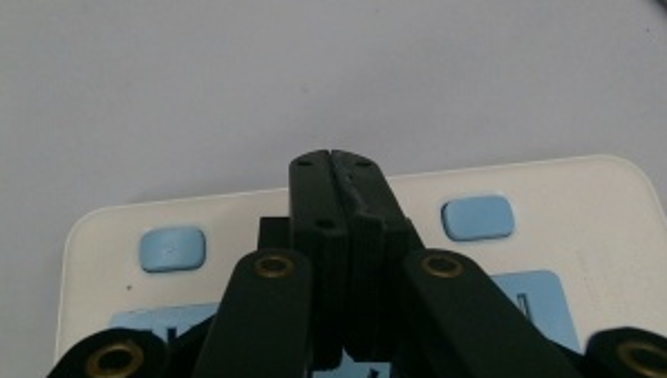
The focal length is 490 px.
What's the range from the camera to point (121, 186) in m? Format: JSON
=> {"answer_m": 0.172}
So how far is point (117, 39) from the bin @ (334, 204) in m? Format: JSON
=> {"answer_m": null}
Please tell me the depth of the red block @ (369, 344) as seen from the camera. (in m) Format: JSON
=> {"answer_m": null}
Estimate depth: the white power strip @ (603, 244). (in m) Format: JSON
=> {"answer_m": 0.134}
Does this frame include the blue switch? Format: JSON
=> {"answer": true}
